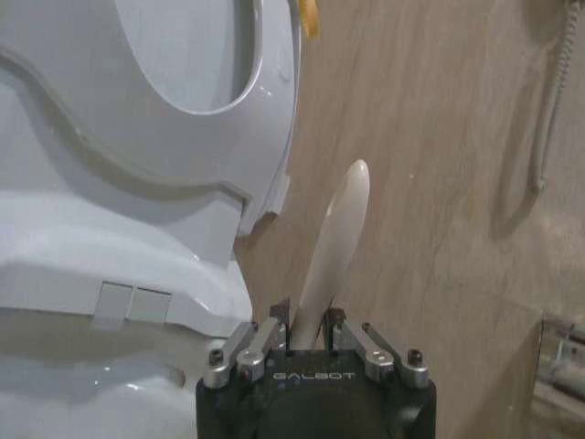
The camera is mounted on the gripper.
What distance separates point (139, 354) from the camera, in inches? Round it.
13 in from the camera.
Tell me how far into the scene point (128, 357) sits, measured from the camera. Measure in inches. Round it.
Maybe 13 in.
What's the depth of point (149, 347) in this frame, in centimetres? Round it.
It's roughly 33 cm from the lens.
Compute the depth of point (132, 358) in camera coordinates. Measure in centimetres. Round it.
33 cm from the camera.
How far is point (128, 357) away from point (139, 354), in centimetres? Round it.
Just about 1 cm.
